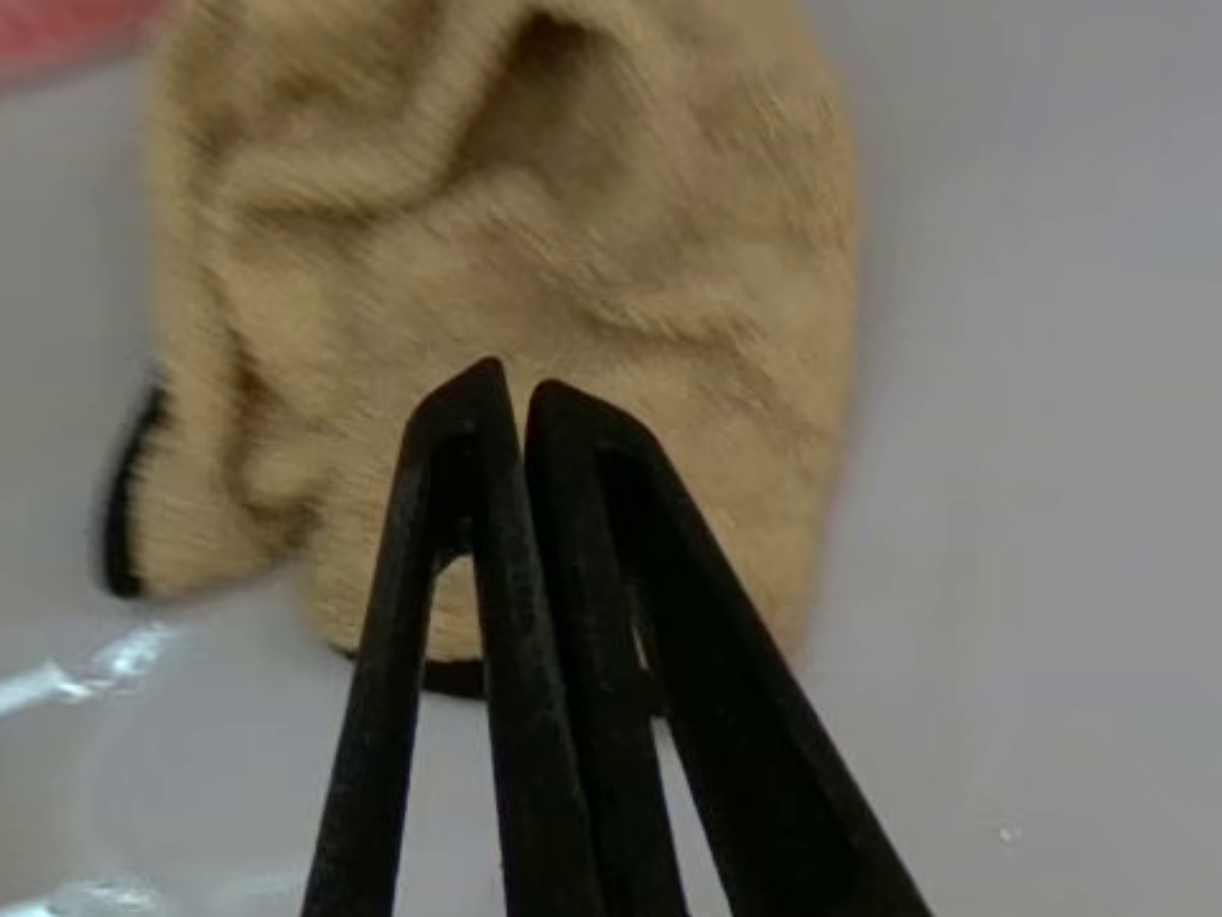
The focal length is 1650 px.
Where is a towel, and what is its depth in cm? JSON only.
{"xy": [495, 92], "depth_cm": 24.9}
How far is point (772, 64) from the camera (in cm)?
25.5
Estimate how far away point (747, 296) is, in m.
0.262
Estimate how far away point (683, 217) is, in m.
0.252
